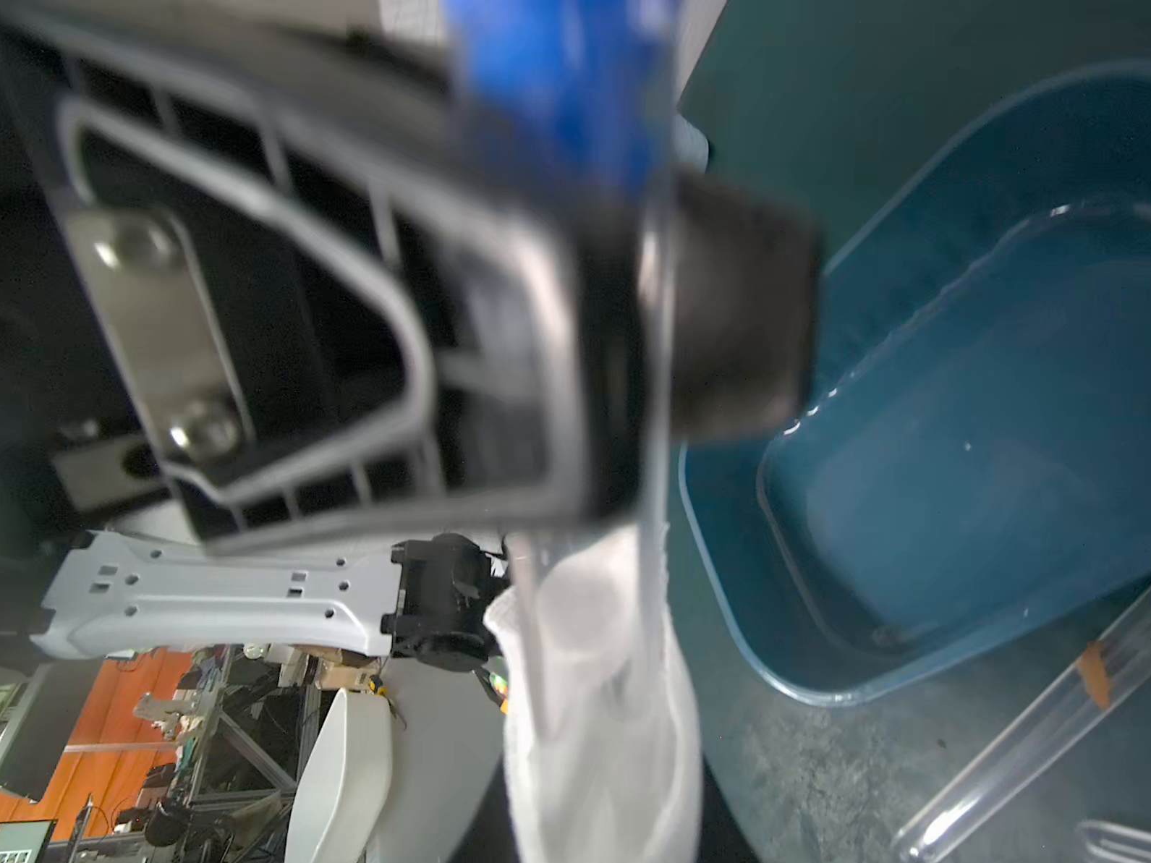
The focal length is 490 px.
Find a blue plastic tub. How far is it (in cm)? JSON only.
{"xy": [1028, 441], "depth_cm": 21.5}
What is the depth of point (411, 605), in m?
0.34
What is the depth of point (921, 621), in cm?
22.7
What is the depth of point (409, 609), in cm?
33.9
